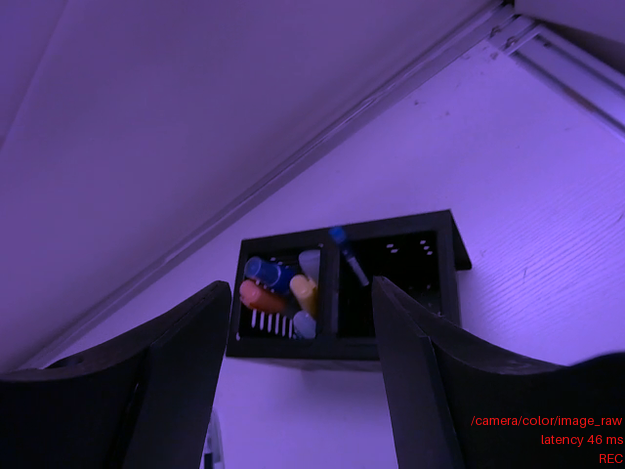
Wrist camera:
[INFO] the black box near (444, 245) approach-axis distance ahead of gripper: 9 cm
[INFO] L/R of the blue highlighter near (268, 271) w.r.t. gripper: Left
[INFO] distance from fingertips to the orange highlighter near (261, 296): 18 cm
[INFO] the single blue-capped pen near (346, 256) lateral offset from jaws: 3 cm right
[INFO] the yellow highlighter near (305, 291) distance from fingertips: 15 cm
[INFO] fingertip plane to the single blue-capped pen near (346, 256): 10 cm
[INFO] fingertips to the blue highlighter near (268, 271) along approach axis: 10 cm
